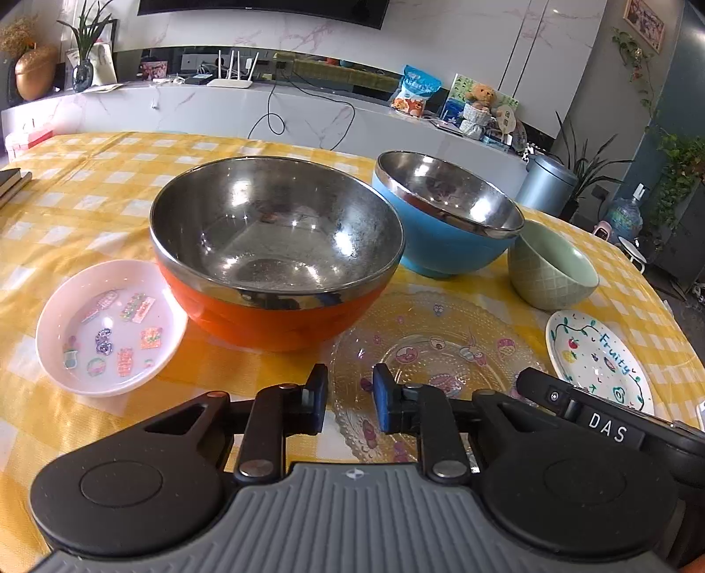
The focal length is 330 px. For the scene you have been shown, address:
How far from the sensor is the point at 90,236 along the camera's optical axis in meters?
0.20

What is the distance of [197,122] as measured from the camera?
120.4 centimetres

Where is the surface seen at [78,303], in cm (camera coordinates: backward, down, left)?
(-14.9, 0.6, 16.8)

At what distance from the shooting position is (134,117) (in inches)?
44.30

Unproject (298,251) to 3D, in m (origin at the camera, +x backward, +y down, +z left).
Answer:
(-0.188, -0.025, 0.032)

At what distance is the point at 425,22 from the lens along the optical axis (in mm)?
1139

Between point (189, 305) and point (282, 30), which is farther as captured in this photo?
point (282, 30)

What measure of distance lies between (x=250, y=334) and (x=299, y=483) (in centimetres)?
8.5

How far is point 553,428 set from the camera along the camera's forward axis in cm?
7.3

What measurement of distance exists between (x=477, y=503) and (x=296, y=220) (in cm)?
17.5

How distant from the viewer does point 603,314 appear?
30.5 cm

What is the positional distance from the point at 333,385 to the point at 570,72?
6.864ft

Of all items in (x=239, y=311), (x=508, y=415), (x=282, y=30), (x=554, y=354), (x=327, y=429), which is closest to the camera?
(x=508, y=415)

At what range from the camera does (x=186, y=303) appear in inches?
4.94

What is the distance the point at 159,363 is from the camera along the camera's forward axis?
0.14 meters

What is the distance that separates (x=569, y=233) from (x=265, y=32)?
1.53 m

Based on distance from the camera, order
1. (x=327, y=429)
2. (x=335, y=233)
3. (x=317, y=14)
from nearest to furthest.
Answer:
(x=327, y=429)
(x=335, y=233)
(x=317, y=14)

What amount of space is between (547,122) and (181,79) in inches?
77.11

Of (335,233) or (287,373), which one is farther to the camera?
(335,233)

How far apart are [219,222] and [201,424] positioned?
0.13 metres

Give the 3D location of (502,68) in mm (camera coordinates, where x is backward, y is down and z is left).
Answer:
(-1283, -1169, -775)

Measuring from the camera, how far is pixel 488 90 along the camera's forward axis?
4.323 ft

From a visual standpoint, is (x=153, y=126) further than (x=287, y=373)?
Yes
